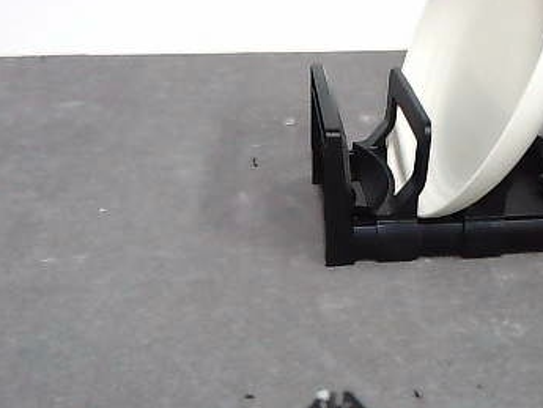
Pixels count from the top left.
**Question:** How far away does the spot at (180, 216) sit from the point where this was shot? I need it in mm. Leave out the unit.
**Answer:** 454

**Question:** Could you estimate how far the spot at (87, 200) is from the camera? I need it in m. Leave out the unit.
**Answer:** 0.475

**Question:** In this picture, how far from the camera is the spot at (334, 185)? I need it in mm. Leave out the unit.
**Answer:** 378

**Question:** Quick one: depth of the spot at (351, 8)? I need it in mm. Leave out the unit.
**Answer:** 755

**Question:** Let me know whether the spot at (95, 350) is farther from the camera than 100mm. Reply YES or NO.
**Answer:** YES

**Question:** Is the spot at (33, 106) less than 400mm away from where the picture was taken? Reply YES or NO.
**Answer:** NO

